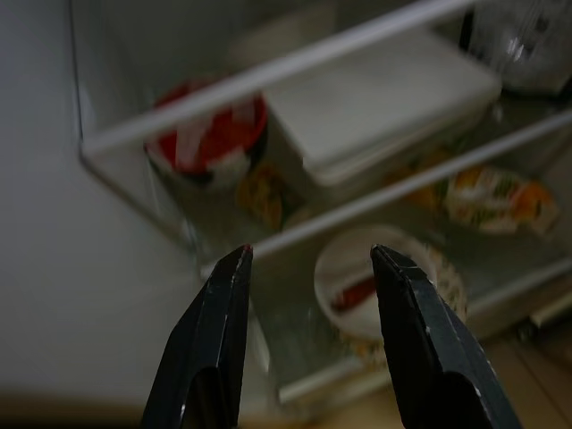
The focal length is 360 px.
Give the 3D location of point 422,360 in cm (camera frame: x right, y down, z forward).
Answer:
(2.7, 2.9, 7.1)

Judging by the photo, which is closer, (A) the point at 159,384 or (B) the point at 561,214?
(A) the point at 159,384

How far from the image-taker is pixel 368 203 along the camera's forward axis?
0.28 metres

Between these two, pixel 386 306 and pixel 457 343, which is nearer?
pixel 457 343

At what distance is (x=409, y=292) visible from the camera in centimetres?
8.1

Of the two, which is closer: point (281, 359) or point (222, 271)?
point (222, 271)

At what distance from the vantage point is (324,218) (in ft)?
0.93

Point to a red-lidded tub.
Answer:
(208, 143)

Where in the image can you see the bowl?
(349,255)

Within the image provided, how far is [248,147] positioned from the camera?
262 mm

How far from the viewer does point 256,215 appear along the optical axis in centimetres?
37.8

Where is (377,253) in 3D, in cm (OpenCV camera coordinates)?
(2.8, 1.1, 10.5)

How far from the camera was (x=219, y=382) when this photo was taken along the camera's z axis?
0.07 meters

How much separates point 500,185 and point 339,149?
0.21 metres

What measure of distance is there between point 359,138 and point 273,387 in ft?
0.93

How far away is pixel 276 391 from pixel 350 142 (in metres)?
0.28

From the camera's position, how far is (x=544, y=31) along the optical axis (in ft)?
0.81

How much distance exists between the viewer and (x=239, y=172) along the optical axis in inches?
10.74

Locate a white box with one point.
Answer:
(385, 107)

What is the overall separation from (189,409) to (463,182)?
378 millimetres
